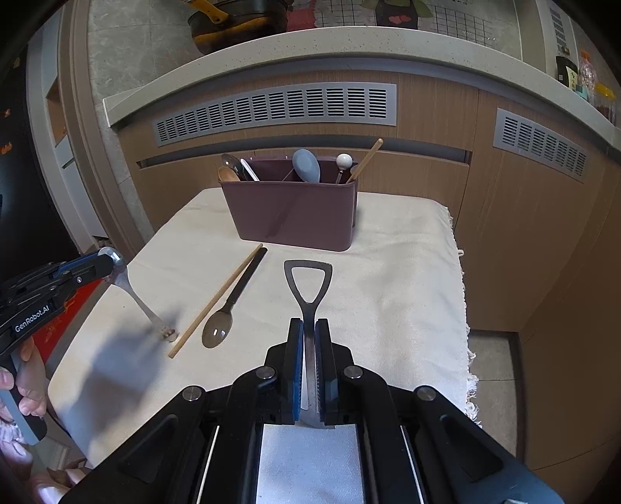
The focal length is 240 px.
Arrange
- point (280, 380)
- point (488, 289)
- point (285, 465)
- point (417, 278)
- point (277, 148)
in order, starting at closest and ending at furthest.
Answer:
point (280, 380) < point (285, 465) < point (417, 278) < point (277, 148) < point (488, 289)

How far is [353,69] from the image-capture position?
0.995ft

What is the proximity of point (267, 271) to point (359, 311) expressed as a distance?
0.433 feet

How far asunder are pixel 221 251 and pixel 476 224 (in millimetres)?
506

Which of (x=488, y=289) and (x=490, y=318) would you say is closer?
(x=488, y=289)

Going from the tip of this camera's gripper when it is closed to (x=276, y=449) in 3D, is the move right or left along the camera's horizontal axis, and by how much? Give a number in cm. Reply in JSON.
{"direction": "left", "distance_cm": 2.8}

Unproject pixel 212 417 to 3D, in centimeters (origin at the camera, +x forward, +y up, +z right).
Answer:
(6.1, -5.0, -3.1)

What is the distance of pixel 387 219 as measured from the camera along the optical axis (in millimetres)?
374

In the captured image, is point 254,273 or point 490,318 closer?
point 254,273

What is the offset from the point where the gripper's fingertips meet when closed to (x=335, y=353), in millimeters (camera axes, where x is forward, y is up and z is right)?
(-36, -1, 10)

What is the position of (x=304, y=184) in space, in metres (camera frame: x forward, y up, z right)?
(0.267, 0.091, -0.006)

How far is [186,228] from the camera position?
0.417m

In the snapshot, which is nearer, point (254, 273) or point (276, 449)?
point (276, 449)

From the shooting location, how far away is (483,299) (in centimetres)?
54.4

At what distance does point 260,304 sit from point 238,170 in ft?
0.666

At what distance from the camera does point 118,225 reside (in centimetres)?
59.6

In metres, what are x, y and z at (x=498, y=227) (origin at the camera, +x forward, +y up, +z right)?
(0.400, 0.079, 0.418)

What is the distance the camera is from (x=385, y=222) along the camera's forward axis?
37.0 cm

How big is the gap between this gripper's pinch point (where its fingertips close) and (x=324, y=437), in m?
0.112

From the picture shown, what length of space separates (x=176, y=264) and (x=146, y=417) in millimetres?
240

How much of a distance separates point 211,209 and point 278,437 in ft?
1.436

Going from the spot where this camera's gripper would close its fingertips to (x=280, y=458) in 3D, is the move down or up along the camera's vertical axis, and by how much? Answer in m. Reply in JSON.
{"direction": "down", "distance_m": 0.123}

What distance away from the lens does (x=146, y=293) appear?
0.978ft

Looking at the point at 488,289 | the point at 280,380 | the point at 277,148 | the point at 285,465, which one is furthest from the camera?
the point at 488,289

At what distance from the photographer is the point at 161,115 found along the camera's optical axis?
0.438 metres

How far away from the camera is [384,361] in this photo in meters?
0.204

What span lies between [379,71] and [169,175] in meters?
0.586
